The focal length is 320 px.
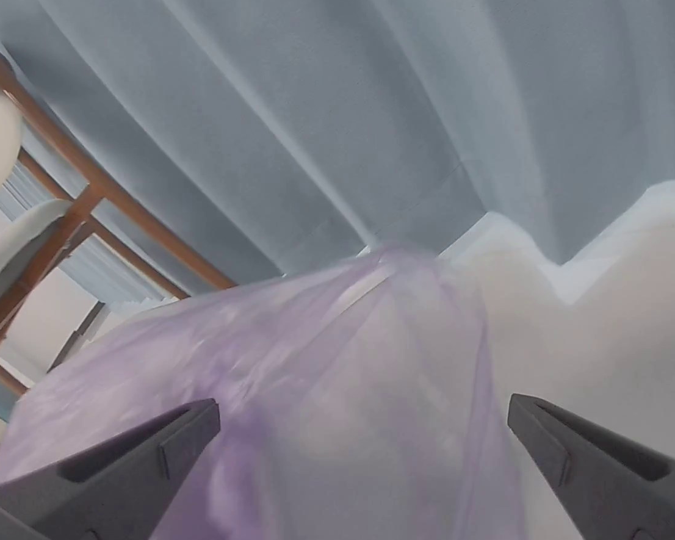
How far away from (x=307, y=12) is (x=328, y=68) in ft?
0.17

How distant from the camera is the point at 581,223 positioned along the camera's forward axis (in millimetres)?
225

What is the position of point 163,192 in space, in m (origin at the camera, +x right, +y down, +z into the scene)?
(-0.303, -0.130, 0.504)

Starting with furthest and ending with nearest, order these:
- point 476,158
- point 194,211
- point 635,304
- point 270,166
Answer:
point 194,211 > point 270,166 > point 476,158 > point 635,304

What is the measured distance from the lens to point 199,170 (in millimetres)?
386

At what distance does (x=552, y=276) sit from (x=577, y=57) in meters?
0.21

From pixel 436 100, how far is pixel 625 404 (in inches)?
12.52

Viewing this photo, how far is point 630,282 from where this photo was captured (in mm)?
221

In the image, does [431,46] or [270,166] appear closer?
[431,46]

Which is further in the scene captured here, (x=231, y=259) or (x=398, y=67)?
(x=231, y=259)

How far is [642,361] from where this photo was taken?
182mm

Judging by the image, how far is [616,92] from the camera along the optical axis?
15.9cm

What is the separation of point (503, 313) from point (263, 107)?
313 millimetres

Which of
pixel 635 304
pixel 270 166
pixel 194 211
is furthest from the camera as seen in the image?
pixel 194 211

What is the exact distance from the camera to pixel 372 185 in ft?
1.03

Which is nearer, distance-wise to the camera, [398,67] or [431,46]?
[431,46]

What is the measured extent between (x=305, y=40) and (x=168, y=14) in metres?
0.21

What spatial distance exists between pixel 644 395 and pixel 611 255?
0.473 ft

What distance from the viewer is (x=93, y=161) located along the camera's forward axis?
0.36m

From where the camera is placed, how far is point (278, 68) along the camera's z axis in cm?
24.3

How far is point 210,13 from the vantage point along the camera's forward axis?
0.686 ft

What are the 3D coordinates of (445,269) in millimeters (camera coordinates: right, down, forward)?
(137, 0, 388)

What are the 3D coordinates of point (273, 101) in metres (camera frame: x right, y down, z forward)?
(-0.060, -0.149, 0.258)
